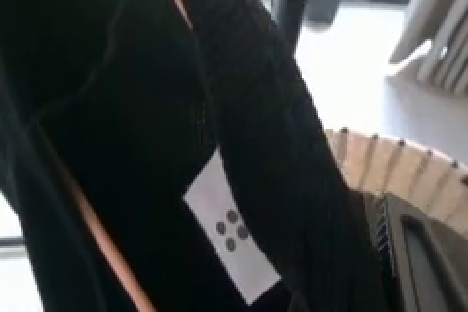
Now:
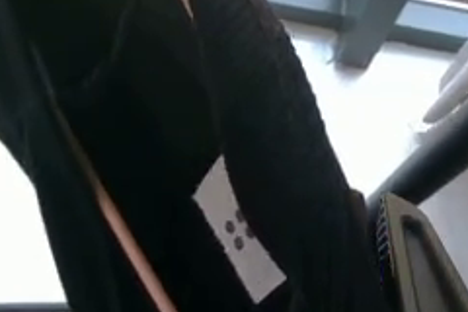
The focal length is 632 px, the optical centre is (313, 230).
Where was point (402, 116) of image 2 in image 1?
[366, 63]
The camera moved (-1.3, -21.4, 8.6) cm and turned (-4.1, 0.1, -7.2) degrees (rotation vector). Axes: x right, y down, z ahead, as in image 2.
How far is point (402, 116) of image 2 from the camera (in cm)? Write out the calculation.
Same point in image 1: (366, 63)
Lens distortion: small
Corrected for the turn = (366, 63) rotated by (4.1, -0.1, 7.2) degrees = (390, 22)
Disparity in y = 22 - 116 = -94 px
Pixels from centre = 22 - 230 = -208 px
Depth = (focal length * move down - pixels from centre * move ahead) / disparity = (632 * (-21.4) - (-208) * 8.6) / (-94) = (-13524.8 - (-1788.8)) / (-94) = -11736 / (-94) = 124.9 cm
